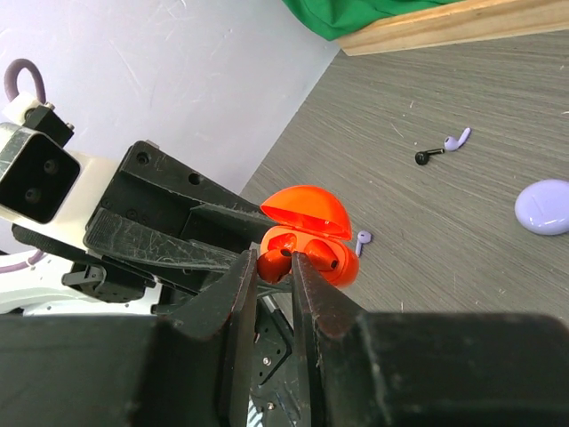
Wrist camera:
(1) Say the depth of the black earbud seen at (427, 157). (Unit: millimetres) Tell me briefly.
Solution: The z-distance from the camera to the black earbud seen at (427, 157) is 412 mm.
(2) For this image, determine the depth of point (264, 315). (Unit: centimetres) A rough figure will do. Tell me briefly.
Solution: The camera sees point (264, 315) at a depth of 50 cm.
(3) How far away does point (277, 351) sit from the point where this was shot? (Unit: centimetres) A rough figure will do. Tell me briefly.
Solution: The estimated depth of point (277, 351) from the camera is 45 cm.
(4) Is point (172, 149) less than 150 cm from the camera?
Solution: yes
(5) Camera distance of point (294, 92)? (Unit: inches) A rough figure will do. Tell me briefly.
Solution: Point (294, 92) appears at a camera distance of 28 in.
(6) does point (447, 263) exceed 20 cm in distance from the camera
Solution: yes
